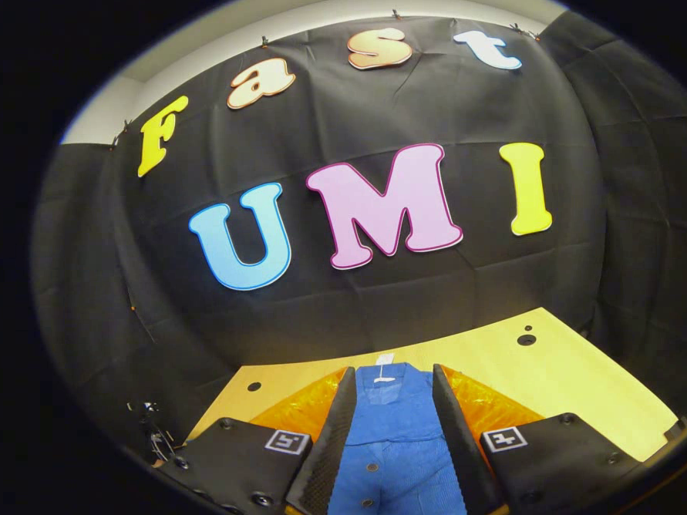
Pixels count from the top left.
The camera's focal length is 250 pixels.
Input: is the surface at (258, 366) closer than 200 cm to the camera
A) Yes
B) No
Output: A
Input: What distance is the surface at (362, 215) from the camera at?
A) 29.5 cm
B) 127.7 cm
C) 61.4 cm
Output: C
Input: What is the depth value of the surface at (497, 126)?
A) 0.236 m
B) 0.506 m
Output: B
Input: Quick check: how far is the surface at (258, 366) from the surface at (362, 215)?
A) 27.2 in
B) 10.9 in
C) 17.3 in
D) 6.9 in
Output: A
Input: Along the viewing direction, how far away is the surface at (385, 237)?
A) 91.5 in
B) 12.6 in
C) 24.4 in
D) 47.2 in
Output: C
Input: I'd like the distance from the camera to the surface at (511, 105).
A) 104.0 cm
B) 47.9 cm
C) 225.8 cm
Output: B
